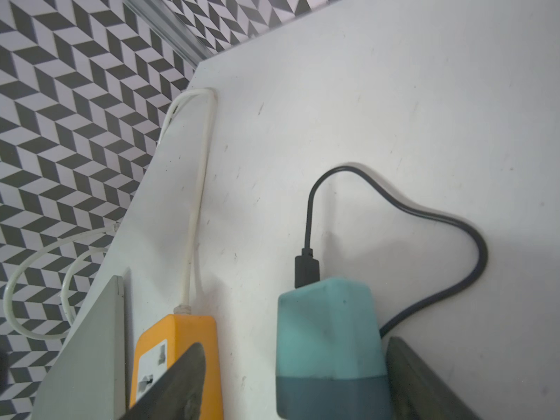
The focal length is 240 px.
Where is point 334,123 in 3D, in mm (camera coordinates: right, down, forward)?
(37, -55, 162)

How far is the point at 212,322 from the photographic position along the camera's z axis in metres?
0.156

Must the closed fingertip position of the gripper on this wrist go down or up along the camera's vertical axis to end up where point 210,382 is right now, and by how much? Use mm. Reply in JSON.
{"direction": "down", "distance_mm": 40}

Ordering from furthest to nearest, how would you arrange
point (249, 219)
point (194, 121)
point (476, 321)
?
point (194, 121)
point (249, 219)
point (476, 321)

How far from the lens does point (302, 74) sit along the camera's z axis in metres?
0.209

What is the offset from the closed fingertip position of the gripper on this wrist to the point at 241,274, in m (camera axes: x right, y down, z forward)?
(-0.031, -0.012, 0.069)

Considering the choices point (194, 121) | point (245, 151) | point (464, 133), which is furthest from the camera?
point (194, 121)

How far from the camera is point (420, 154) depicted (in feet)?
0.387

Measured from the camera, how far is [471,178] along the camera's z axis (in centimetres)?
10.1

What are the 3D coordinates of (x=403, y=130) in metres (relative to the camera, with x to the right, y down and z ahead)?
(0.067, -0.040, 0.129)

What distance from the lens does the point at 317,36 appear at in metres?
0.218

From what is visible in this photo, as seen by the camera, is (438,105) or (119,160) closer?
(438,105)

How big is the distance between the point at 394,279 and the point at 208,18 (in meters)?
0.417

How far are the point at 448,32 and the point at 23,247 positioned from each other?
564 millimetres

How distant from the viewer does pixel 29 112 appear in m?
0.335

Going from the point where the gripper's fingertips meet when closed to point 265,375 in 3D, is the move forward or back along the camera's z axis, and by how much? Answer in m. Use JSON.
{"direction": "forward", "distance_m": 0.028}

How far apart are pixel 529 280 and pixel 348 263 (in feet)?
0.211

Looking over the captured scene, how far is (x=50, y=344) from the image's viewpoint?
40.0cm

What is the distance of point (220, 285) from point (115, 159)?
0.374 meters

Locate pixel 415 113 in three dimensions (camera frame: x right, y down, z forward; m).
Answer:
(0.073, -0.048, 0.129)

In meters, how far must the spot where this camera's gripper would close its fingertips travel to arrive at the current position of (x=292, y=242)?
0.064

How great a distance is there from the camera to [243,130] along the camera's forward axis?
23.5cm

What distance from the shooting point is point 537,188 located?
8.7 centimetres

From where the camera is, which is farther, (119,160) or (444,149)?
(119,160)

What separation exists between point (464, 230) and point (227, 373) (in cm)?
13.9

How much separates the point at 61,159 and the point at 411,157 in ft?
1.581

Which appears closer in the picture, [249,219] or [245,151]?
[249,219]
